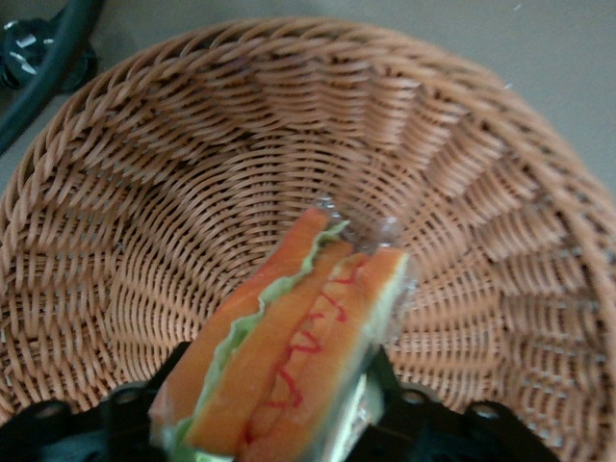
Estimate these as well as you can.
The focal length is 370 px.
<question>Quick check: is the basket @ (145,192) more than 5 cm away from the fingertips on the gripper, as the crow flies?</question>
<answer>Yes</answer>
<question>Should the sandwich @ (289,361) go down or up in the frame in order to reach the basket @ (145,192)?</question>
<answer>Up</answer>
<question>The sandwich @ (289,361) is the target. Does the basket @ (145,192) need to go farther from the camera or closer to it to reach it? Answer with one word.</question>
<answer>Closer</answer>
